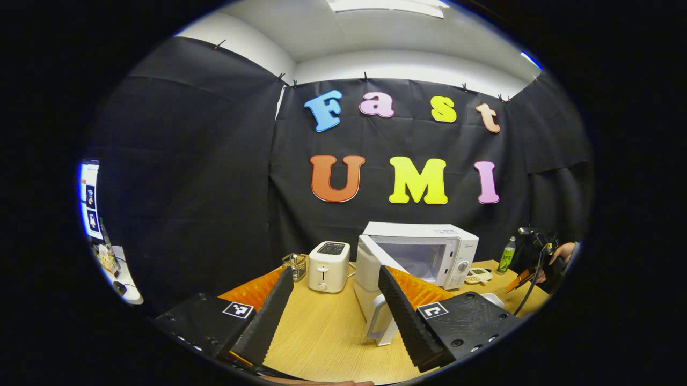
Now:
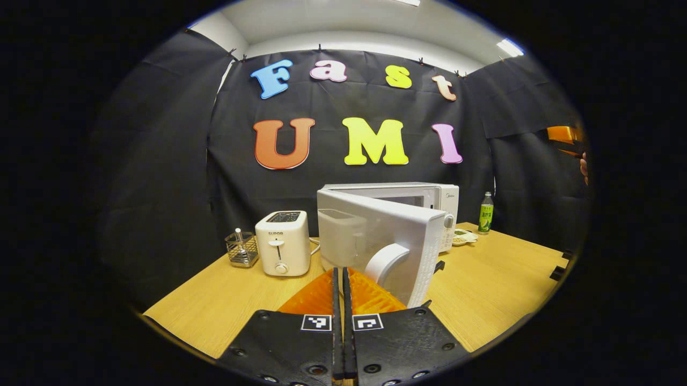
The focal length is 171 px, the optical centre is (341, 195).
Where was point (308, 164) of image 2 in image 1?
[357, 199]
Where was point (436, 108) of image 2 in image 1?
[479, 142]
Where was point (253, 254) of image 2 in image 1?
[302, 272]
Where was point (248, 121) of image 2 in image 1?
[305, 153]
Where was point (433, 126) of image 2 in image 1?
[475, 164]
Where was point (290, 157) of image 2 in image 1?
[342, 192]
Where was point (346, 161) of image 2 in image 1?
[391, 199]
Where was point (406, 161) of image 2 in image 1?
[445, 200]
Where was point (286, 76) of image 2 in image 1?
[338, 109]
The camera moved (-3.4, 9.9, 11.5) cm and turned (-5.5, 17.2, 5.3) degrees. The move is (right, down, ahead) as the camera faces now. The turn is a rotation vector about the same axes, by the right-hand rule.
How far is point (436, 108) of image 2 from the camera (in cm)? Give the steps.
Match in image 1: (479, 142)
Lens distortion: too large to triangulate
Depth by eye: about 80.3 cm
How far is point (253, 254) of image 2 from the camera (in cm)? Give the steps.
Match in image 1: (302, 272)
Lens distortion: too large to triangulate
Depth by eye: about 41.6 cm
